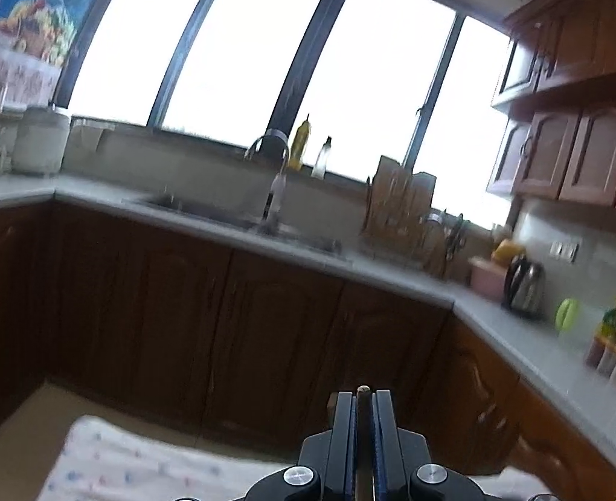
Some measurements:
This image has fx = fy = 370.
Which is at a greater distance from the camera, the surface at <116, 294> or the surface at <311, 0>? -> The surface at <311, 0>
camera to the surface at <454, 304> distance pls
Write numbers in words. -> One hundred fifteen centimetres
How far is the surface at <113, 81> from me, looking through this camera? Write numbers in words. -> One hundred sixty-eight centimetres
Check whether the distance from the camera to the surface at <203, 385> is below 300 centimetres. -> Yes
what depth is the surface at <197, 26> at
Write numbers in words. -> One hundred sixty-four centimetres
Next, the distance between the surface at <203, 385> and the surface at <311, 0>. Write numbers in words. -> One hundred eighty-four centimetres
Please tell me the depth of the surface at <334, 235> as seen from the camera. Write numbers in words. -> One hundred sixty-eight centimetres
